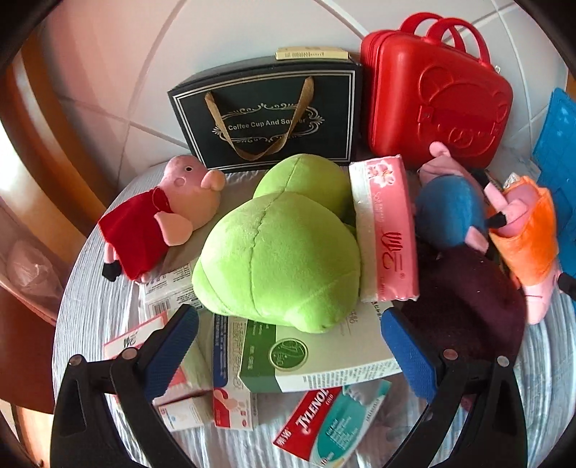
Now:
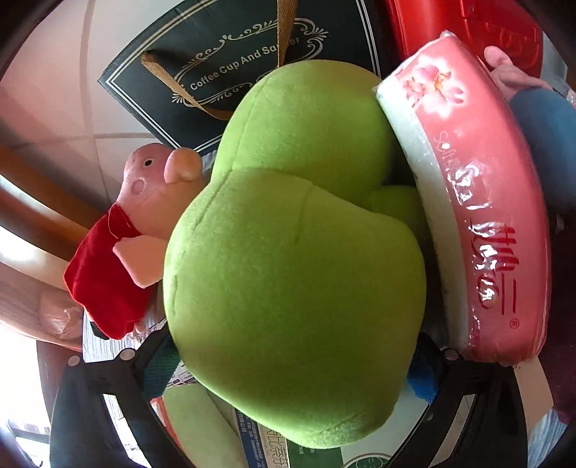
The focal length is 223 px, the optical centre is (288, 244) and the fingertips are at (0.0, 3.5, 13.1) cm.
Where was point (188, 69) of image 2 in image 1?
[231, 115]
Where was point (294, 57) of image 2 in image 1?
[298, 130]
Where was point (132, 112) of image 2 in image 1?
[181, 126]
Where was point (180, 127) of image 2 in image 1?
[207, 149]
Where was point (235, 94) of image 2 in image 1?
[254, 142]
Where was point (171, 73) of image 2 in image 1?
[220, 113]
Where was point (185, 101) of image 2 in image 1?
[221, 134]
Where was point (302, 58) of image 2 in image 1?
[303, 133]
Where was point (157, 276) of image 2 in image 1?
[181, 241]
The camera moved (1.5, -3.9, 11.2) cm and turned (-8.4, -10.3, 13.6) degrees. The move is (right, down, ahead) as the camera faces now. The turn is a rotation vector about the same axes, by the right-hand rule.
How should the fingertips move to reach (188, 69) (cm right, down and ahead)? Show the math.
Same point in image 1: (231, 115)
Lens distortion: too large to triangulate
Depth by eye ≈ 14.5 cm
Right of the camera ≈ -9.4 cm
Down from the camera ≈ -16.5 cm
Offset = (right, down, depth) − fingertips = (-9.4, -16.5, 14.5) − (0.0, 3.5, 13.1) = (-9.4, -20.0, 1.4) cm
Is that point where the fingertips would close? no
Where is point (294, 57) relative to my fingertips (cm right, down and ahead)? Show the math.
Same point in image 1: (298, 130)
Lens distortion: too large to triangulate
Depth by eye ≈ 14.9 cm
Right of the camera ≈ 0.6 cm
Down from the camera ≈ -17.0 cm
Offset = (right, down, depth) − fingertips = (0.6, -17.0, 14.9) − (0.0, 3.5, 13.1) = (0.6, -20.5, 1.8) cm
Is that point where the fingertips would close? no
